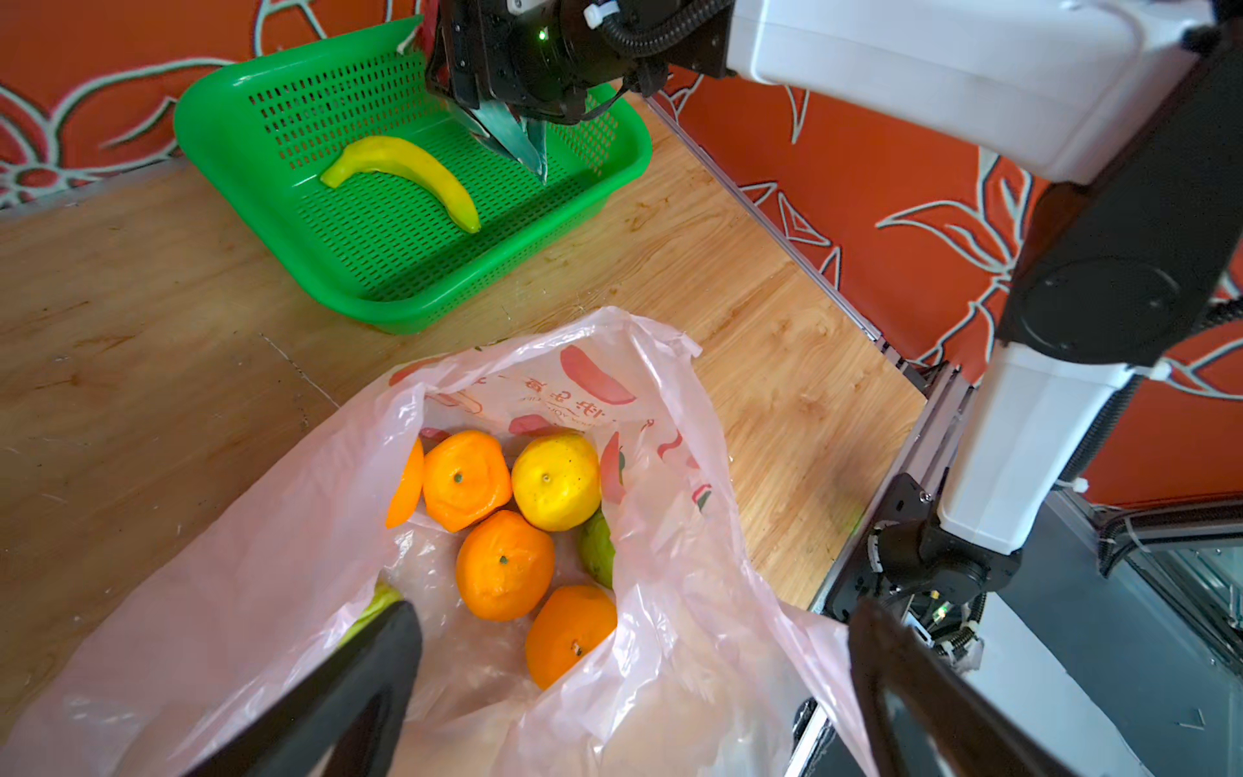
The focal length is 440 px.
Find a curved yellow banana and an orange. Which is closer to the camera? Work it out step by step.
Curved yellow banana: at (373, 155), depth ≈ 45.0 cm
Orange: at (507, 557), depth ≈ 33.0 cm
Depths: 33.0 < 45.0
Closer to the camera: orange
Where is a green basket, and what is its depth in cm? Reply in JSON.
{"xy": [364, 241], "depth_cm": 44.2}
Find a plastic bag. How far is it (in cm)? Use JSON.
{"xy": [680, 700], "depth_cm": 22.4}
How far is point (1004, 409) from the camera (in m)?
0.275
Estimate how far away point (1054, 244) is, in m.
0.210
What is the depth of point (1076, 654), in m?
0.517
